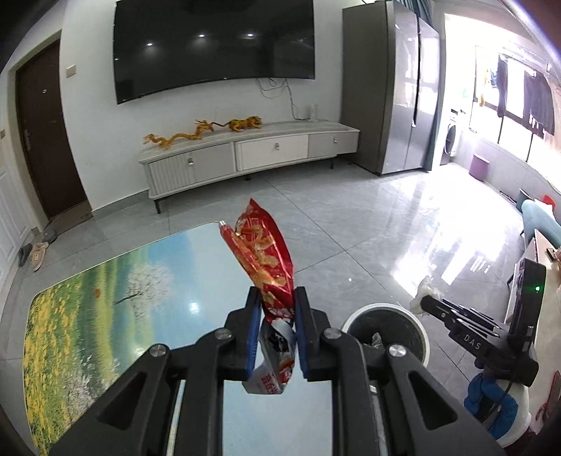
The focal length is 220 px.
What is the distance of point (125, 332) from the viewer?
24.8cm

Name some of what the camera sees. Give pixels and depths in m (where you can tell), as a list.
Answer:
- large TV [214,46]
- grey fridge [396,88]: 1.246 m
- TV stand [245,154]: 1.439 m
- white-rimmed trash bin [386,309]: 0.502 m
- landscape-print table [105,302]: 0.284 m
- brown door [46,130]

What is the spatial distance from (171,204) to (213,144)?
537 mm

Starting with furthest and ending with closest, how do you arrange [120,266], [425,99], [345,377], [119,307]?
[425,99], [120,266], [119,307], [345,377]

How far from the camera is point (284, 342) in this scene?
0.099 metres

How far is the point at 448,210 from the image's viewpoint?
1413 mm

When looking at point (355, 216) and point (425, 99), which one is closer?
point (355, 216)

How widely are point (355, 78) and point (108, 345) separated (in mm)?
2311

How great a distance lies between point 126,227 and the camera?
123.8 centimetres

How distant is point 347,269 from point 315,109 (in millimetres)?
1533

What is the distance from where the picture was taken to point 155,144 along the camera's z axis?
4.203 feet

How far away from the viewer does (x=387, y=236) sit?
1147 millimetres

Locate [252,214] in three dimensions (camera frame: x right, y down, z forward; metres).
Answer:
(-0.015, -0.012, 0.124)

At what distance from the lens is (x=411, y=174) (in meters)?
1.963

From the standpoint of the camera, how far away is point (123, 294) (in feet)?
0.990

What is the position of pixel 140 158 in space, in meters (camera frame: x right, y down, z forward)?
(-0.890, -0.505, 1.121)

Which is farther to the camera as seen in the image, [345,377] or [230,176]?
[230,176]

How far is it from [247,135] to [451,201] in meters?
1.928
